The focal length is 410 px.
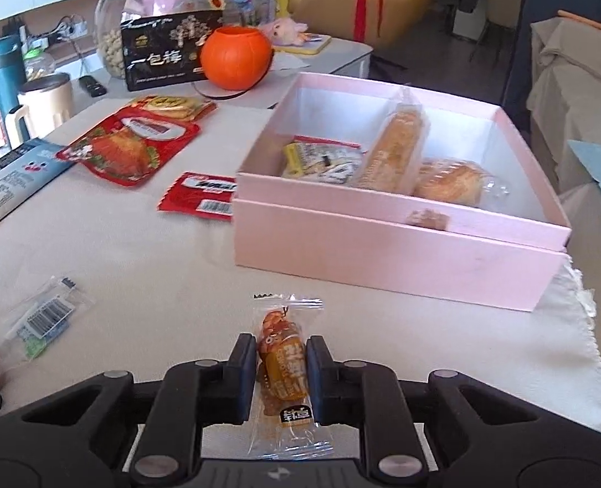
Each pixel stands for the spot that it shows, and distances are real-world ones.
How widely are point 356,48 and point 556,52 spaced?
2.962 feet

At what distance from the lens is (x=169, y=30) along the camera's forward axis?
0.791 m

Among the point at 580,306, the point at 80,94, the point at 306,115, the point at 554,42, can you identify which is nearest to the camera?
the point at 580,306

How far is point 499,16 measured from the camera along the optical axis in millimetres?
2470

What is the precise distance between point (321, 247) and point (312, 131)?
0.611 feet

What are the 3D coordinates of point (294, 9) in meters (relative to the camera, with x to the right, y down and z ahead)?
(-0.017, -1.124, 1.751)

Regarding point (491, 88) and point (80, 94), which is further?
point (491, 88)

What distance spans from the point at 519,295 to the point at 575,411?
0.082 meters

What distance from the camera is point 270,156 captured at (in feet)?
0.932

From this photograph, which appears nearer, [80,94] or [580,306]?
[580,306]

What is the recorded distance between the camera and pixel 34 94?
1.584ft

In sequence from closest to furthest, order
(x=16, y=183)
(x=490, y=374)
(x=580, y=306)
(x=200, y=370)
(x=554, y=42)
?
(x=200, y=370), (x=490, y=374), (x=580, y=306), (x=16, y=183), (x=554, y=42)

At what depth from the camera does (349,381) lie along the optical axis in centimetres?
9.6

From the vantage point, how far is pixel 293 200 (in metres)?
0.224

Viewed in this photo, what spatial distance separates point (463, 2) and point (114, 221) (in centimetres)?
199.5

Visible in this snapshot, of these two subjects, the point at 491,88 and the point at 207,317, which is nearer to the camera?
the point at 207,317

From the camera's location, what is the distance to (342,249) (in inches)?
9.32

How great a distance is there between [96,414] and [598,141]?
1.042 meters

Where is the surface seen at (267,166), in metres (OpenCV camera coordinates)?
(-0.022, -0.054, 0.281)

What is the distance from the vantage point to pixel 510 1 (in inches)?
90.16

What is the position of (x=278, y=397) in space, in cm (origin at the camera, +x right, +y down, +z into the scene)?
(-0.7, 4.8, 12.4)

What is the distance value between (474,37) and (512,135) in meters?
3.982

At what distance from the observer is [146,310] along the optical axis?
8.87 inches
